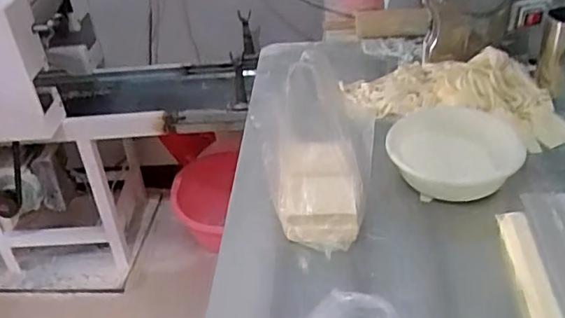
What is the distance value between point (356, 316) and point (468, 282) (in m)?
0.168

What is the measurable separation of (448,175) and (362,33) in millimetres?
651

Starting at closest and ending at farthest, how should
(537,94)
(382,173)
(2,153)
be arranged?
(382,173) < (537,94) < (2,153)

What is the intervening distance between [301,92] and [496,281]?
34.6 centimetres

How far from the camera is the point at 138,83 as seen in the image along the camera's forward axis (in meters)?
1.909

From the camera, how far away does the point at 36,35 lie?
140.1 cm

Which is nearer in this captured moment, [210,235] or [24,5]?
[24,5]

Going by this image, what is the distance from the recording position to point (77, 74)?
1817 mm

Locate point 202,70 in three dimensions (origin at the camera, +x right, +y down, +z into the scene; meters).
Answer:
(-0.271, -0.299, 1.891)

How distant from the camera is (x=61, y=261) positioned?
6.314 feet

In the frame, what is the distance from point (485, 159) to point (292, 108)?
28.9 cm

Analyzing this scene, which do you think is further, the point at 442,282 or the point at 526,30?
the point at 526,30

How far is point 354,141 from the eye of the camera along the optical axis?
85.4 centimetres

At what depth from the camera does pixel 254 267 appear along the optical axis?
31.03 inches

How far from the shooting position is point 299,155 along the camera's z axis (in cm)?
82.4

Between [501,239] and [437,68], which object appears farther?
[437,68]

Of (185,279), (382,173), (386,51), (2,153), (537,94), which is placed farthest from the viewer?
(185,279)

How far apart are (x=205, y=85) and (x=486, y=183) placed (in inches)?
50.72

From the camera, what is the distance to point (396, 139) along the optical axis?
35.59 inches

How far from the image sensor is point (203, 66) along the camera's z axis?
188.0 cm

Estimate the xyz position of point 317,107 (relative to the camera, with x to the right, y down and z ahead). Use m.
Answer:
(0.049, -0.073, 0.795)

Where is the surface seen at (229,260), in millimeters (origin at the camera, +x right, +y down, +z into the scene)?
(-77, 148, 818)

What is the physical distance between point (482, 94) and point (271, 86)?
492 mm
